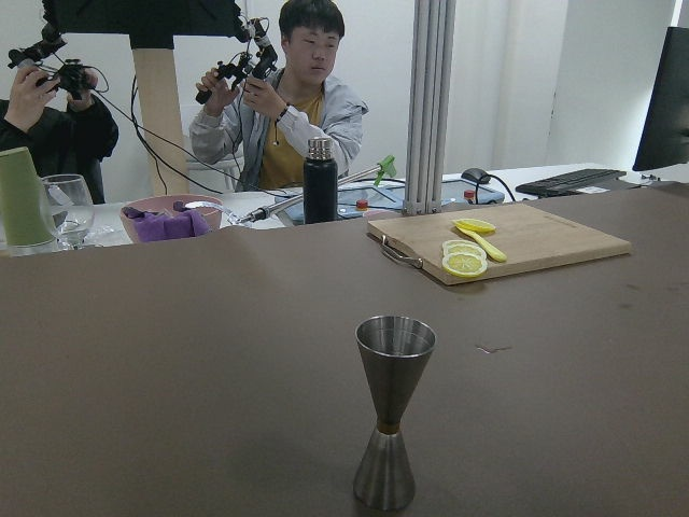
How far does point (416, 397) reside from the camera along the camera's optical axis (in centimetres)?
42.5

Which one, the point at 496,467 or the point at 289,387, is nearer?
the point at 496,467

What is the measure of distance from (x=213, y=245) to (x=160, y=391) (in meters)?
0.368

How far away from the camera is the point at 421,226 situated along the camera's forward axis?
80.7 centimetres

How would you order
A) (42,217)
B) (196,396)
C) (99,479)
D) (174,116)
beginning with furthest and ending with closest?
(174,116)
(42,217)
(196,396)
(99,479)

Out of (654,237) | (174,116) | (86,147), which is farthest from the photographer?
(86,147)

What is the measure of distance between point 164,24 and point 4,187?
62.7 centimetres

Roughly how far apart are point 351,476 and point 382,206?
957mm

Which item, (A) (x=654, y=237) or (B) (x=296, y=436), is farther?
(A) (x=654, y=237)

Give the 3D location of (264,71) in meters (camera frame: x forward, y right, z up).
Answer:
(1.359, -0.219, 0.515)

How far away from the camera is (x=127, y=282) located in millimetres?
634

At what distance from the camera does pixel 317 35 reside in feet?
4.887

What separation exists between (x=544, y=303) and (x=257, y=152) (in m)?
1.326

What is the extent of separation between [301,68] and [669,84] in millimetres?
995

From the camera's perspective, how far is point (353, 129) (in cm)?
163.3

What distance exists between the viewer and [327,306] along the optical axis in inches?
22.85

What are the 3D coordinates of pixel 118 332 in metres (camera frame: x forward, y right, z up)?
(0.520, -0.235, -0.074)

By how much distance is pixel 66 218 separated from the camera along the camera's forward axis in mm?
783

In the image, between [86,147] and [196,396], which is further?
[86,147]

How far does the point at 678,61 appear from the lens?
1.111 m

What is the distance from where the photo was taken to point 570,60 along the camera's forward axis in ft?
8.038

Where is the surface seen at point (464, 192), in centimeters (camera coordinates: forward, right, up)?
(132.0, 31.5, 18.2)

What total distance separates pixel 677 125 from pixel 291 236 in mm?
1028
